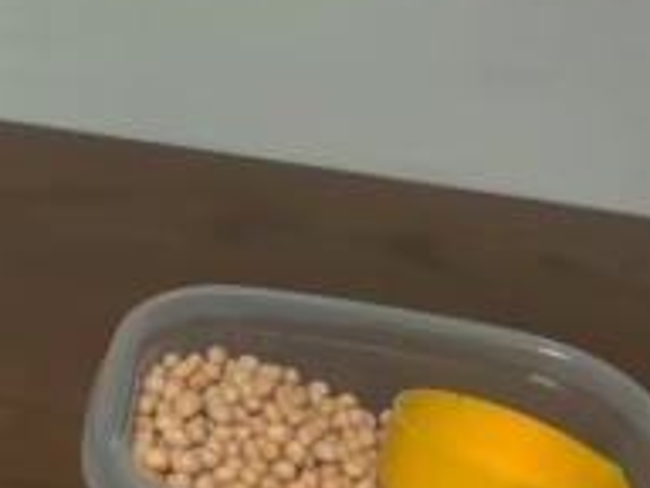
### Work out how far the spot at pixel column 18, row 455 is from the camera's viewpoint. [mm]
about 363 mm

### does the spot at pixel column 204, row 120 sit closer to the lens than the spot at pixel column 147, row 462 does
no

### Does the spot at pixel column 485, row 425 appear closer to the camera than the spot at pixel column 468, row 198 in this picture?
yes

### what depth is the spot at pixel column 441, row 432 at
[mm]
about 319 mm

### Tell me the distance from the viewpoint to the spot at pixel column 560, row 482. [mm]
about 317 mm

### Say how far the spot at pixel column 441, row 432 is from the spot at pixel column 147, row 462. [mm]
about 85 mm

